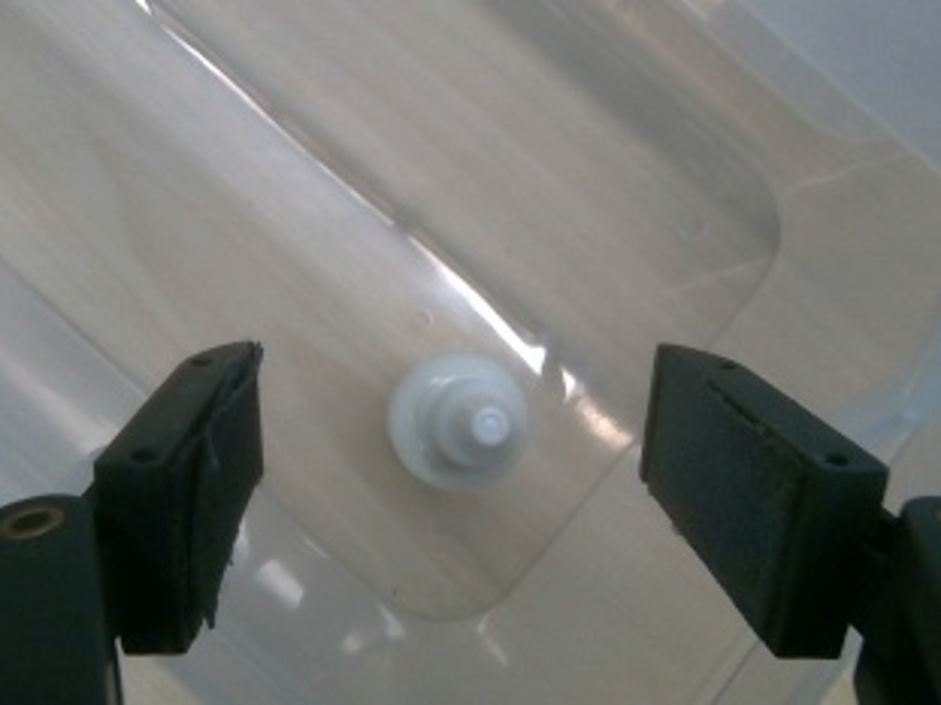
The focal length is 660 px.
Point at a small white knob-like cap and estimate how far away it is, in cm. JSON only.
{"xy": [458, 409], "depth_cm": 19.6}
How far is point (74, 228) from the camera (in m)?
0.19
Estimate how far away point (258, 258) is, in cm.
19.6
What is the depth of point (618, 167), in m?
0.20
